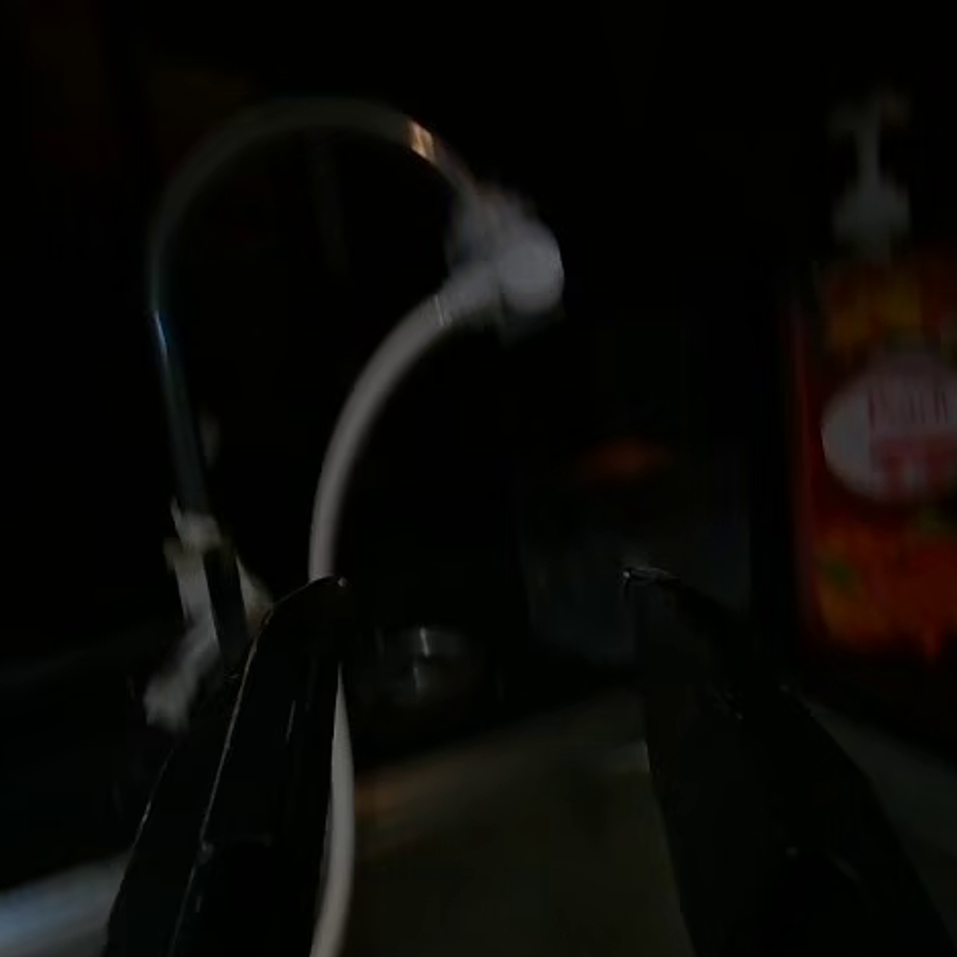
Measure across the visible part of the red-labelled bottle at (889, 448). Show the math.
Real span: about 29.2 cm
Endpoints: (879, 96), (895, 654)
Span in the image = sqrt((895 - 879)^2 + (654 - 96)^2) = 558 px
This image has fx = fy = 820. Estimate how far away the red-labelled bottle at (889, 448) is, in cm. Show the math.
Depth = focal length * real span / span in the image = 820 * 29.2 / 558 = 42.9 cm
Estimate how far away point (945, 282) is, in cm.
39.9
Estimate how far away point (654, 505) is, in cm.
45.9
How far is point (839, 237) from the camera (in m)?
0.422
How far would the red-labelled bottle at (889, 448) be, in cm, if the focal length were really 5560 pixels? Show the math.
Depth = focal length * real span / span in the image = 5560 * 29.2 / 558 = 291.0 cm
